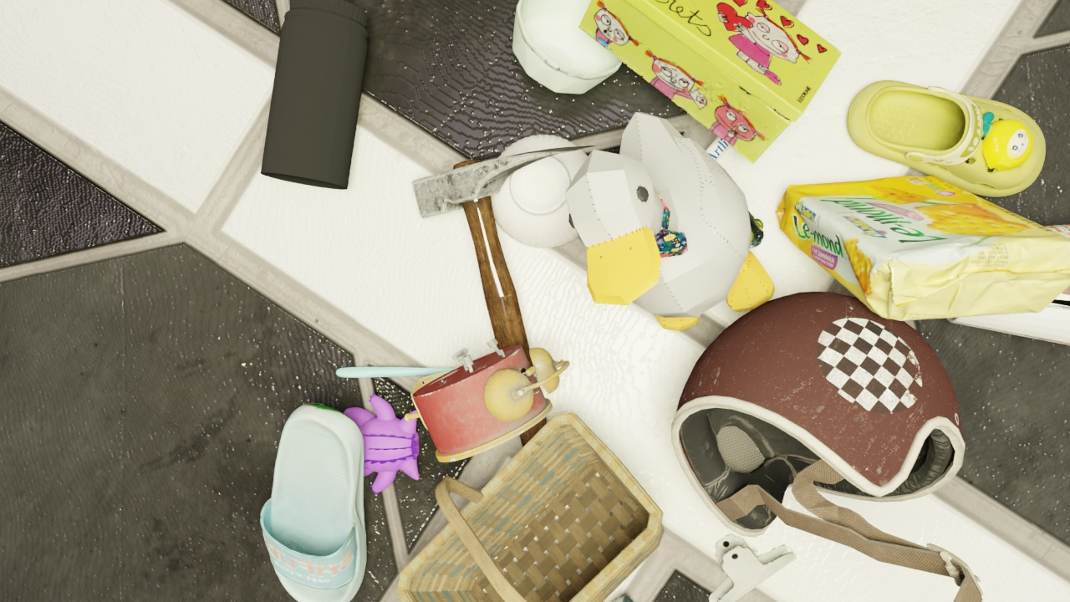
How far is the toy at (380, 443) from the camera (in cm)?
79.4
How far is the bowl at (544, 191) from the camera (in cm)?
77.5
